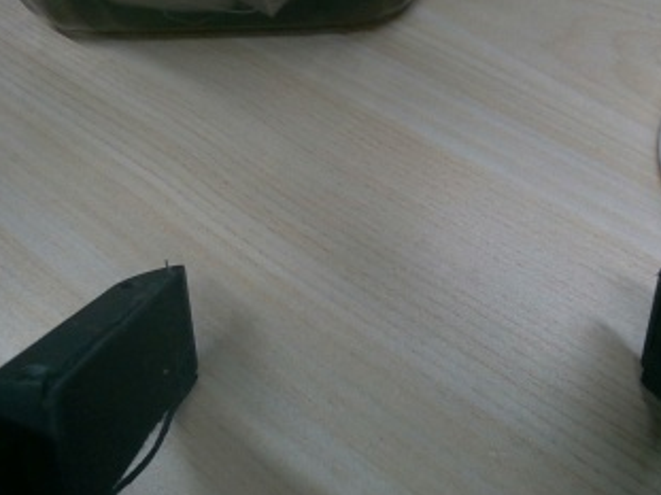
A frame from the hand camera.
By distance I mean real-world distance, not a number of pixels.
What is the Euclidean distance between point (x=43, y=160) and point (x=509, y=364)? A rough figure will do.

0.13 meters.

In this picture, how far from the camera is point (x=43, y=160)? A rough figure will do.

0.13 meters.

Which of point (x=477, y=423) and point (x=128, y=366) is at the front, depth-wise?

Point (x=128, y=366).

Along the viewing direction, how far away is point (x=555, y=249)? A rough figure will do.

0.10 meters.

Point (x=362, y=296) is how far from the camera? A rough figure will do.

0.10 meters.

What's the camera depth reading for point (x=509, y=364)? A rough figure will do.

0.09 meters.

